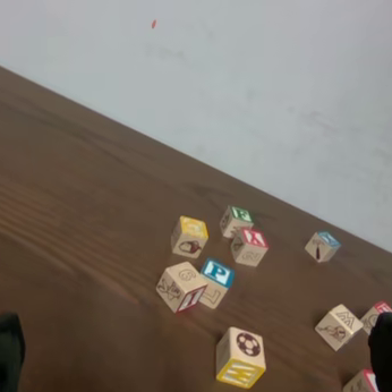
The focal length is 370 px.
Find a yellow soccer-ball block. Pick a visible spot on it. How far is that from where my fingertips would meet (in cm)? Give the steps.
Where the fingertips would meet: at (191, 334), depth ~ 9.5 cm
Yellow soccer-ball block: at (240, 356), depth ~ 28.1 cm
Ahead = object depth - fingertip depth = 28.1 - 9.5 = 18.6 cm
Right of the fingertips ~ 3.6 cm
Down from the fingertips ~ 8.3 cm
Straight-line distance = sqrt(ahead**2 + right**2 + down**2) = sqrt(18.6**2 + 3.6**2 + 8.3**2) = 20.7 cm
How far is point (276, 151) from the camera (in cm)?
60.3
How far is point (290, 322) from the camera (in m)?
0.383
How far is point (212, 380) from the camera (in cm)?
28.9
